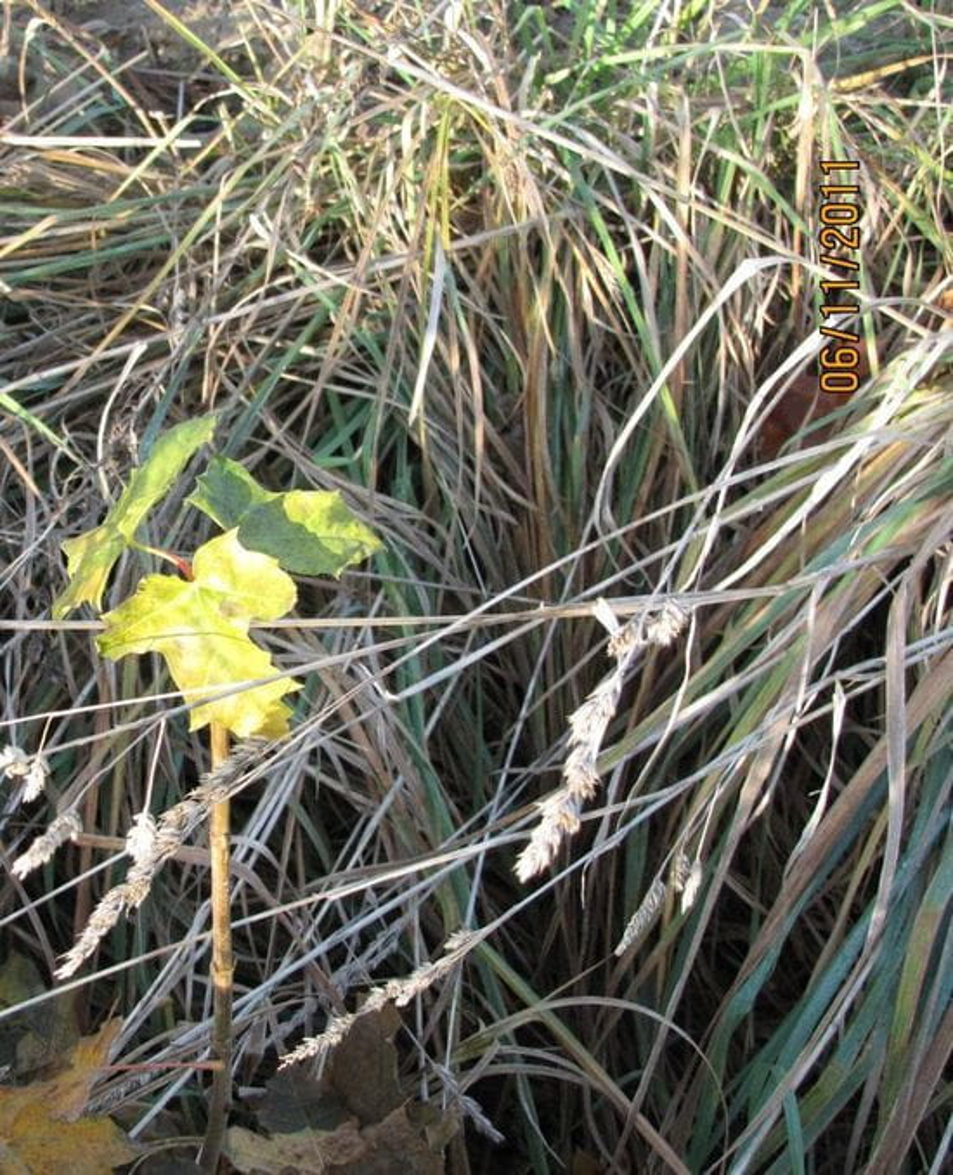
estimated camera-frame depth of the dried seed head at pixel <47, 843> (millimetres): 640
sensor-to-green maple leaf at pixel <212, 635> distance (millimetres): 684
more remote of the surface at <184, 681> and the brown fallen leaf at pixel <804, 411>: brown fallen leaf at pixel <804, 411>
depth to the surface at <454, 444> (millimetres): 1042
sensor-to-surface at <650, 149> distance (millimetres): 1073
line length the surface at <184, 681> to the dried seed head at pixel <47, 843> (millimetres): 78
